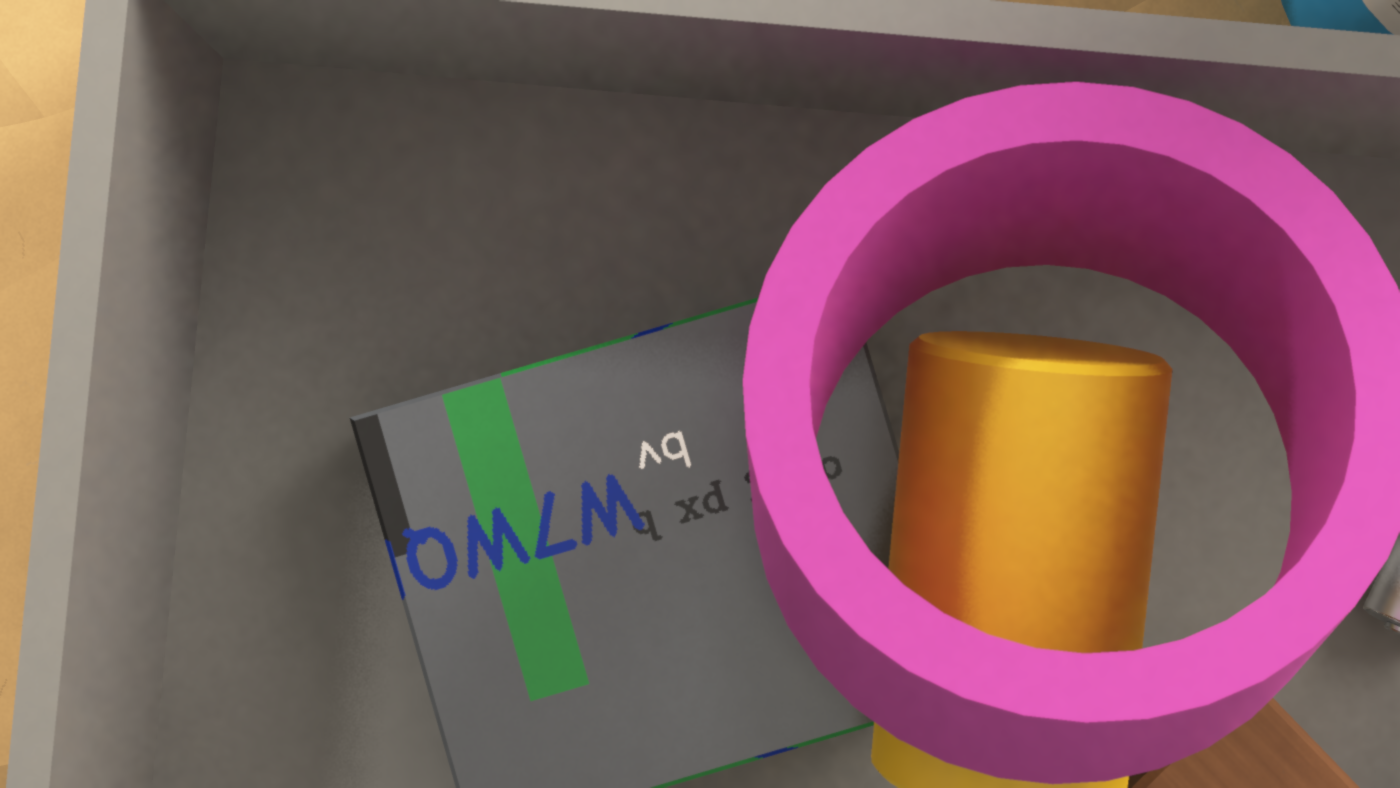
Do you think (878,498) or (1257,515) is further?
(1257,515)

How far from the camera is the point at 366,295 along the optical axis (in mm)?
441

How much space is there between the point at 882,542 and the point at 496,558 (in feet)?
0.218

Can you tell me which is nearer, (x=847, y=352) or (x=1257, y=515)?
(x=847, y=352)

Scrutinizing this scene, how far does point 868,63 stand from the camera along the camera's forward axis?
15.56 inches

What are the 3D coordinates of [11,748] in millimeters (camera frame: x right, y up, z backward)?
(-105, -54, -365)

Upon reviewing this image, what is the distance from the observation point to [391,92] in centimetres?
44.3

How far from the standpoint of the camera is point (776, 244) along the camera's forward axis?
441mm

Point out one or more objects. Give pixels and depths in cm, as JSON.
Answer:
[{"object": "box", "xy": [611, 560], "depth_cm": 41.1}]

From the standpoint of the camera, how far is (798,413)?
0.336m

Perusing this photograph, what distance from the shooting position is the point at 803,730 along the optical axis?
410 mm

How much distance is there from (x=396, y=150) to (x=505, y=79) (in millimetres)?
24

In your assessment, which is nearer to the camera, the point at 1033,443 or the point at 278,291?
the point at 1033,443

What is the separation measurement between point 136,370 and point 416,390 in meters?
0.060

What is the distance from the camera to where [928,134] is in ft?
1.144

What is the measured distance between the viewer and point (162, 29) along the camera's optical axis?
1.294ft

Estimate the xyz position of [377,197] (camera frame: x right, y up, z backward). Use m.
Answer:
(-0.060, 0.036, -0.442)

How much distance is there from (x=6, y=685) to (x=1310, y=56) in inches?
10.06
